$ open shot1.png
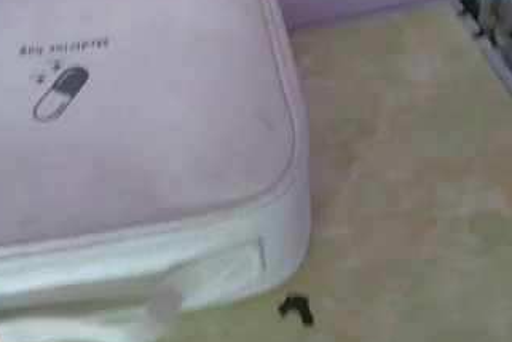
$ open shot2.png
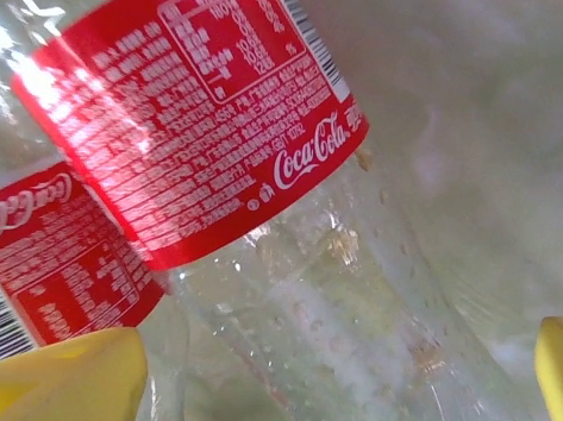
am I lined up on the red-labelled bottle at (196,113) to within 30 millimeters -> No.
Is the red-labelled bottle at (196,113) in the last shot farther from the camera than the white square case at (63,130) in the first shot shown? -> No.
